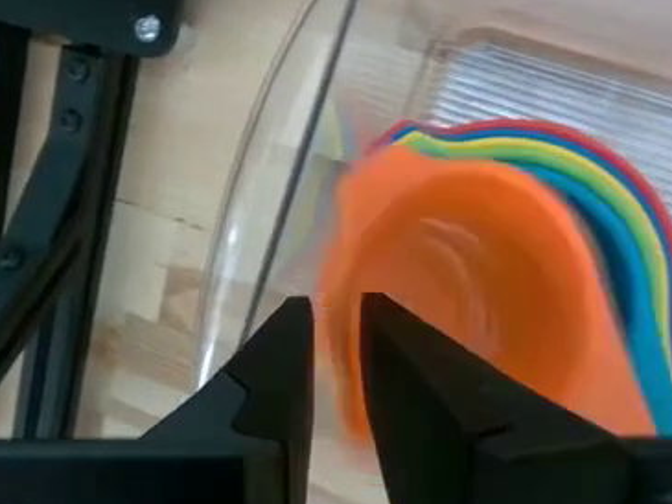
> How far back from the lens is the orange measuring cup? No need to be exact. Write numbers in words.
six inches
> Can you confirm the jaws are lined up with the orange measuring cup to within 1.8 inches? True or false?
true
